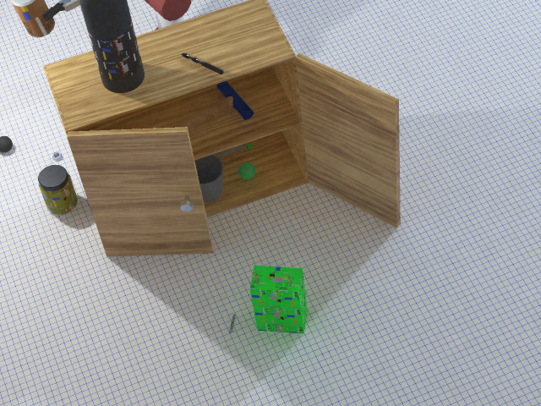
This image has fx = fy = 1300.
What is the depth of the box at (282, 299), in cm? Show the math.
True size ≈ 11.8 cm
Opposite edges: (251, 297), (306, 301)
Size in pixels = √((306 - 251)² + (301 - 297)²) = 55 px
Depth = focal length × true size / size in pixels = 1300 × 11.8 / 55 = 278.9 cm
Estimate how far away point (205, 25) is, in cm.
269.7
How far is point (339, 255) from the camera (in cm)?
283.0
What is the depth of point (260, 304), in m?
2.646
